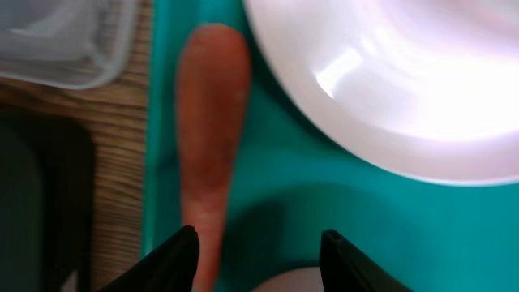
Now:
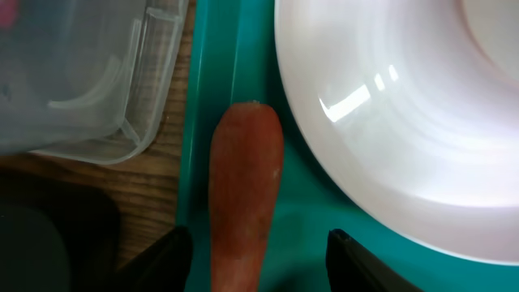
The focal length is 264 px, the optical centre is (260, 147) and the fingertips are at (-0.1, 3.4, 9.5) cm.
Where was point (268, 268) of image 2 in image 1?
[239, 195]
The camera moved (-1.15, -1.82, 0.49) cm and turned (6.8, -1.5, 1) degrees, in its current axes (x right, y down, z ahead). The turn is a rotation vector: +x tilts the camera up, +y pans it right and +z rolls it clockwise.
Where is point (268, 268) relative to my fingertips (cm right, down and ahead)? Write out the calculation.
Same point in image 1: (239, 195)
Lens distortion: small
Without the rotation = (239, 195) rotated by (-6.8, 1.5, -1) degrees = (247, 228)
Disparity in y = 228 − 268 = -40 px
Pixels from centre = 228 − 147 = 81 px
Depth = (focal length × move down − pixels from centre × move ahead) ÷ disparity = (264 × (-1.82) − 81 × 0.49) ÷ (-40) = (-480.48 − 39.69) ÷ (-40) = -520.17 ÷ (-40) = 13.0 cm
Right of the camera = (x − centre x) × depth ÷ focal length = (268 − 260) × 13.0 ÷ 264 = 0.4 cm
Down from the camera = (y − centre y) × depth ÷ focal length = (268 − 147) × 13.0 ÷ 264 = 6.0 cm
Offset = (right, down, depth) − fingertips = (0.4, 6.0, 13.0) − (-0.1, 3.4, 9.5) = (0.5, 2.6, 3.5) cm
Would closing now pinch that exact spot? no
